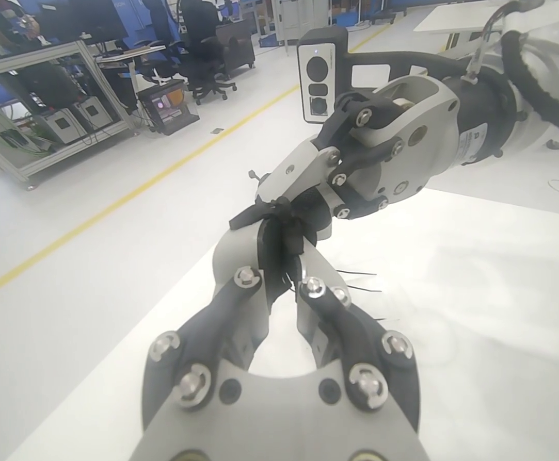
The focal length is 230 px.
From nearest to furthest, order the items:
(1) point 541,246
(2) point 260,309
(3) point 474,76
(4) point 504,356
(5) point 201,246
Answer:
(2) point 260,309
(3) point 474,76
(4) point 504,356
(1) point 541,246
(5) point 201,246

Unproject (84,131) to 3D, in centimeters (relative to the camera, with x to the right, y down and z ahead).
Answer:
(-199.2, -101.4, 240.2)

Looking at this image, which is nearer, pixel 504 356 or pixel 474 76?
pixel 474 76

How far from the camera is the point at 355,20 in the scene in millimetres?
4732

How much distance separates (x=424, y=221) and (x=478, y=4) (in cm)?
231.8

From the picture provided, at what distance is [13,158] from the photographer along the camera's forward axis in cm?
213.9

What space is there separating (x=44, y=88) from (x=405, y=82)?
10.926ft

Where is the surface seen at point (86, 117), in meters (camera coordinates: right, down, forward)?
(-1.962, -1.157, 2.389)

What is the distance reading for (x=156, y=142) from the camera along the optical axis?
98.78 inches

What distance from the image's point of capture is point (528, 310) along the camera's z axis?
30.0 centimetres

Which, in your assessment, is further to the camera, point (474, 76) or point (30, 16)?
point (30, 16)

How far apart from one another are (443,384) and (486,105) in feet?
0.97

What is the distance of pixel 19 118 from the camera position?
2201mm

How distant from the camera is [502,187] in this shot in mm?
1350

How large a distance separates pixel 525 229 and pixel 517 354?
22.4 centimetres

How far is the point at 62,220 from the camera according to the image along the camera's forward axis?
1.77 metres

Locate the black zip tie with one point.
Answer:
(293,236)

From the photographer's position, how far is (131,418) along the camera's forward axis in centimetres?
30.0
